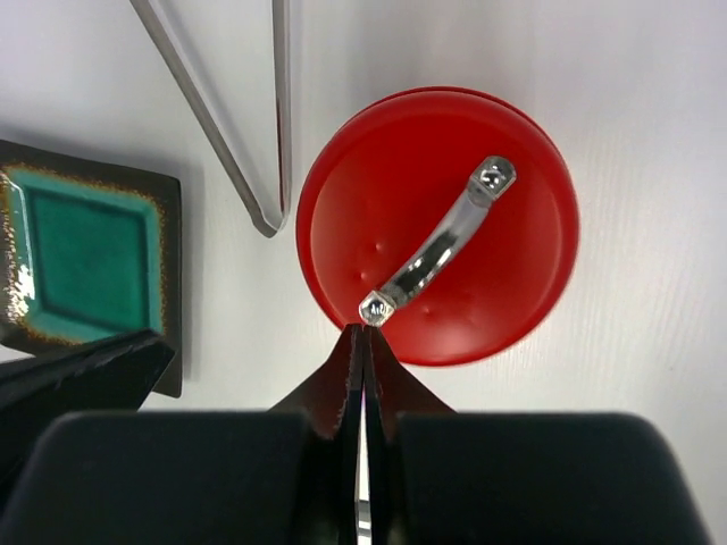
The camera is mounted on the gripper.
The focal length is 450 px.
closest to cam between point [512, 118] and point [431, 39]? Pretty sure it's point [512, 118].
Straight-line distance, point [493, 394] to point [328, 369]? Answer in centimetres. It's about 28.1 centimeters.
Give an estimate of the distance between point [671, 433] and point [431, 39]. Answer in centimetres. Roughly 32.9 centimeters in a straight line.
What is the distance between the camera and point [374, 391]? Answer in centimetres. About 8.9 centimeters from the camera.
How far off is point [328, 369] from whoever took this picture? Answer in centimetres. Close to 10.2 centimeters.
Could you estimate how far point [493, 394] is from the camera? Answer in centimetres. It's roughly 35.2 centimeters from the lens.
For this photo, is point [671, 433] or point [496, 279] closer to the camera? Point [496, 279] is closer.
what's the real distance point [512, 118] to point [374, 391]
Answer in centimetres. Looks like 10.5 centimeters.
